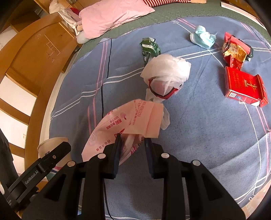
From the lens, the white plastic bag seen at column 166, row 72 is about 0.131 meters away.
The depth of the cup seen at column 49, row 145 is 0.117 meters.
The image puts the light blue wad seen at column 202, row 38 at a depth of 0.149 meters.
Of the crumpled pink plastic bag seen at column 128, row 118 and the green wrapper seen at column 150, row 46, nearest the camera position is the crumpled pink plastic bag.
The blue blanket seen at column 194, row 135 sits 0.132 meters from the camera.
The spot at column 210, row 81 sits 0.150 meters from the camera.
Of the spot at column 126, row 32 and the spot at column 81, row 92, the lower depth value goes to the spot at column 81, row 92.
